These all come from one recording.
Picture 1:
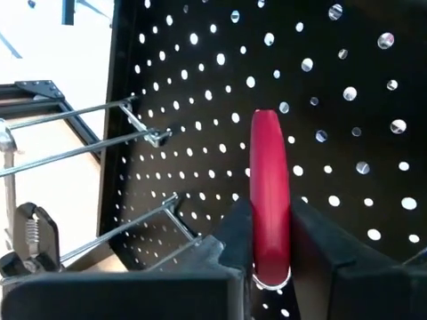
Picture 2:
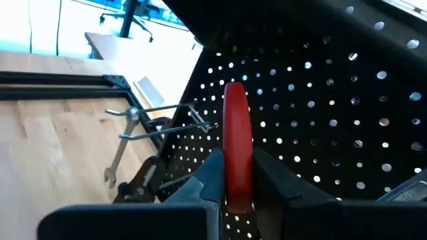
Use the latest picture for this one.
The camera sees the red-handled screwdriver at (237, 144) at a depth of 0.096 metres.
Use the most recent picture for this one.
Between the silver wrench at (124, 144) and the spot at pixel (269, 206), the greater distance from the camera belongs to the silver wrench at (124, 144).
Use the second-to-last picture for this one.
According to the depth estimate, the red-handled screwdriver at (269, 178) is 0.097 metres from the camera.
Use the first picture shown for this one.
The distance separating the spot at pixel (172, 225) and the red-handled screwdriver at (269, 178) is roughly 0.192 metres.
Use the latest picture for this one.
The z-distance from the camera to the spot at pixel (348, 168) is 0.185 metres.
